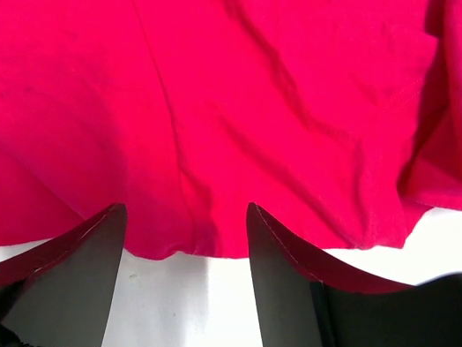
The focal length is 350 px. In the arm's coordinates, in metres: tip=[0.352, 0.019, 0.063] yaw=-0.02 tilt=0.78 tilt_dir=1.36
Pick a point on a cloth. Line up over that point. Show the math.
Cloth: at (306, 89)
Where the gripper would land: (172, 193)
Gap right in the picture ≈ 0.078 m
Gap up in the picture ≈ 0.061 m
Picture right, in the arm's axes = (cos(yaw), sin(yaw)) = (cos(-0.02), sin(-0.02)) = (1.000, -0.020)
Picture up, in the arm's axes = (-sin(yaw), cos(yaw)) = (0.020, 1.000)
Move = gap right × picture right + gap up × picture up = 0.078 × (1.000, -0.020) + 0.061 × (0.020, 1.000) = (0.079, 0.059) m
New position = tip + move = (0.352, 0.019) + (0.079, 0.059) = (0.431, 0.078) m
Length of the move = √(0.079² + 0.059²) = 0.099 m
Lined up already (within 0.02 m)? 0.099 ≥ 0.02, so no
